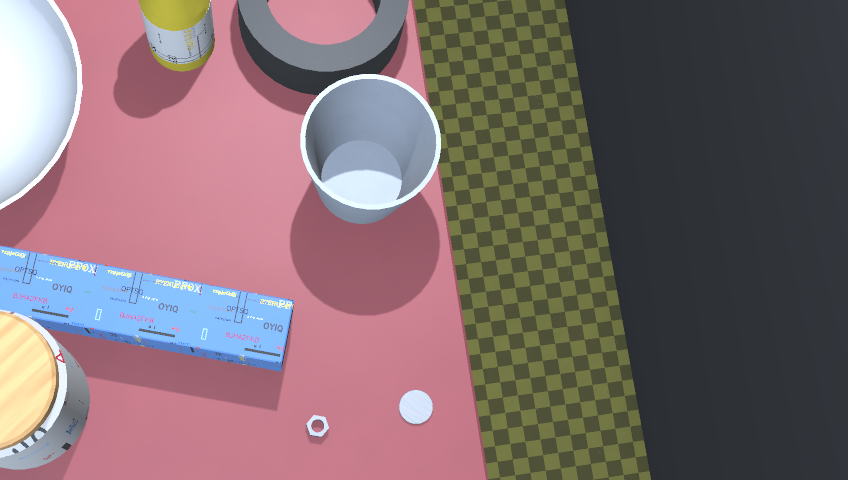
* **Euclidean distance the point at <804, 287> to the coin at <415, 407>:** 39.9 centimeters.
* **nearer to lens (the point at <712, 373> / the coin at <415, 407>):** The coin at <415, 407>.
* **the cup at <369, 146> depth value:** 92.0 centimeters.
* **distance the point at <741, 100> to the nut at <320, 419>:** 53.4 centimeters.
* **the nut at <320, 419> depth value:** 87.4 centimeters.
